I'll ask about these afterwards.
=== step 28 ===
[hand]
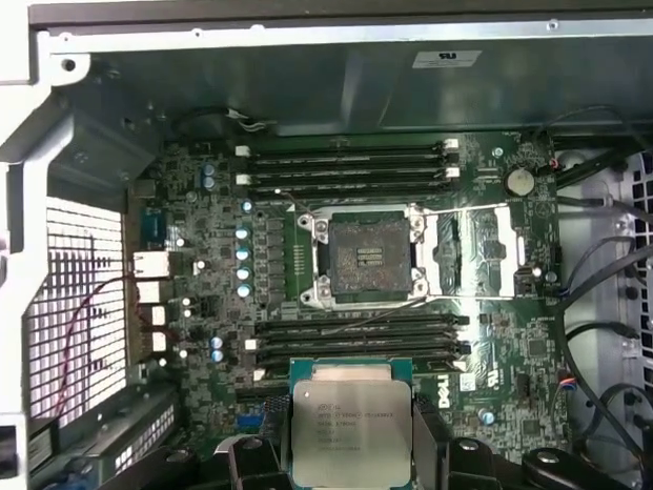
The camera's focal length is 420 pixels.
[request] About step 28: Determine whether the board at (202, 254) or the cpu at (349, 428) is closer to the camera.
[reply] The cpu
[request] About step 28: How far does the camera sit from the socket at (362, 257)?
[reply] About 0.304 m
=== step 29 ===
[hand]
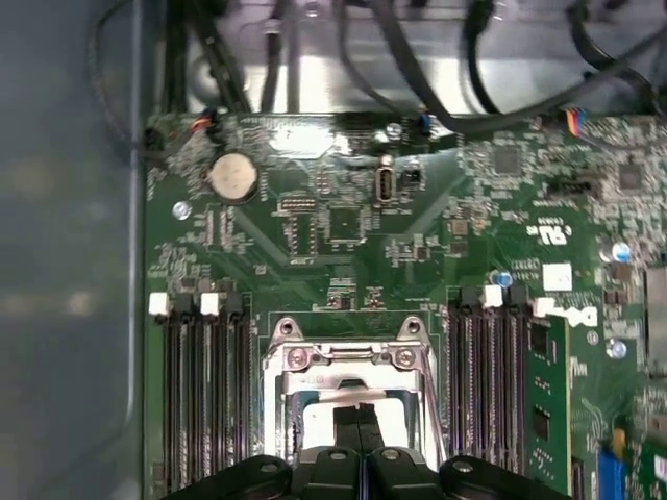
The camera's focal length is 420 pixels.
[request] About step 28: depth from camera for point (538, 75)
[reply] About 0.224 m
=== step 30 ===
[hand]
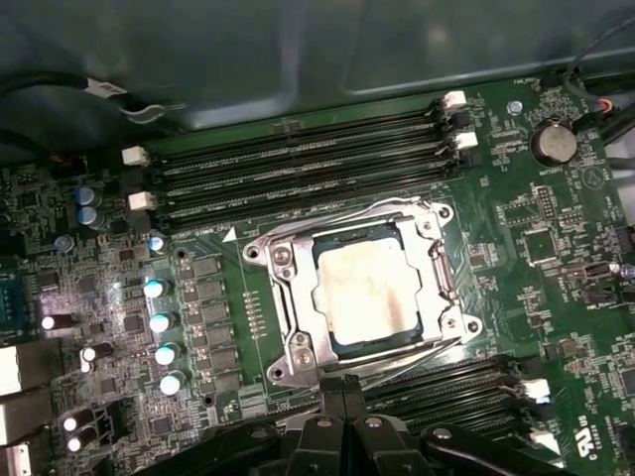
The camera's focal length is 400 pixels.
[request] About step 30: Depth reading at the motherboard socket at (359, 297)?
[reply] About 0.177 m
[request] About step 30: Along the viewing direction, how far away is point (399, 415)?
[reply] About 0.176 m
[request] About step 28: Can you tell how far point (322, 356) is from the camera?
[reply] About 0.300 m
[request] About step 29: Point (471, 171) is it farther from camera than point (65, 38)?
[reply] Yes
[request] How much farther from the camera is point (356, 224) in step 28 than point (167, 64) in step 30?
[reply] 0.163 m
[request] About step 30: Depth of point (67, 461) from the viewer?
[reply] About 0.163 m
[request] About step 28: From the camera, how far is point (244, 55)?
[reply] About 0.187 m
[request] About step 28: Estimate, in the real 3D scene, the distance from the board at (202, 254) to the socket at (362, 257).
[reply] About 0.117 m
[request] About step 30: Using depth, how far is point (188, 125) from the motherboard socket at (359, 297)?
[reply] About 0.114 m
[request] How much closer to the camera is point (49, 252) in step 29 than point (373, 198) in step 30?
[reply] 0.068 m
